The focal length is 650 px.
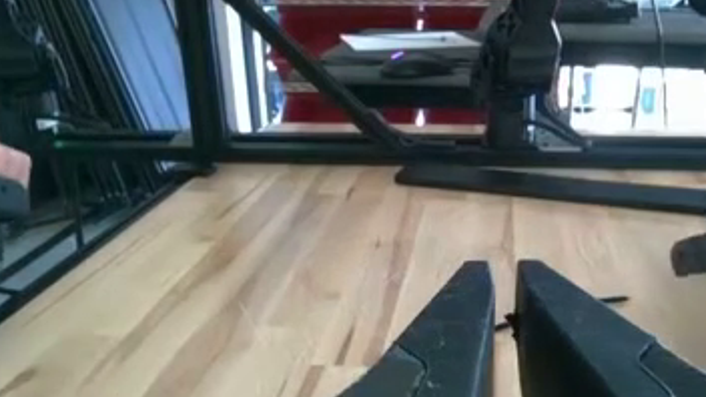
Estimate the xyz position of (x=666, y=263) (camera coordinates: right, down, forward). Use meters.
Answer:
(0.251, 0.052, 0.489)

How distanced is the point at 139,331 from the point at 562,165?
476mm

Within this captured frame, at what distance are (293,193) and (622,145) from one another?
1.282 feet

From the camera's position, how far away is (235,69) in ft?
2.665

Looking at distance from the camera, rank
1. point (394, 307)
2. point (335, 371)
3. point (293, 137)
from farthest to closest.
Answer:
point (293, 137) → point (394, 307) → point (335, 371)

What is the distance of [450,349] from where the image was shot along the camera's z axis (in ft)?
0.231

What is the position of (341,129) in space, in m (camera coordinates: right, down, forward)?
(-0.011, -0.089, 0.834)

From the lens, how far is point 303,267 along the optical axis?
20.73 inches

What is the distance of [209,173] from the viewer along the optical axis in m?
0.774

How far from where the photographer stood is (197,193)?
69.3 centimetres

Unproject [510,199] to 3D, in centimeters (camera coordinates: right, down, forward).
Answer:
(15.7, 0.1, 63.0)

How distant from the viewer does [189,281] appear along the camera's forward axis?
1.703 feet

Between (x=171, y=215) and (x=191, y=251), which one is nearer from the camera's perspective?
(x=191, y=251)

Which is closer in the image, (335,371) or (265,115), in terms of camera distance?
(335,371)

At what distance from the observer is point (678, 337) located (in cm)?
39.7

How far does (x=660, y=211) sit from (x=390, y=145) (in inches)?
12.32

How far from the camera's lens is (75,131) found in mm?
854

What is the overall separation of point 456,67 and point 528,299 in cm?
76.8

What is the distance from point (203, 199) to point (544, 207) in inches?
13.38

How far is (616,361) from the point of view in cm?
6.6

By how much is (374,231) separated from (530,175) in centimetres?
19.9

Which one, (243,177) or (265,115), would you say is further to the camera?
(265,115)

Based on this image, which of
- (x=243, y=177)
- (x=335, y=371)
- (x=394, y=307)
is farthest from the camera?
(x=243, y=177)
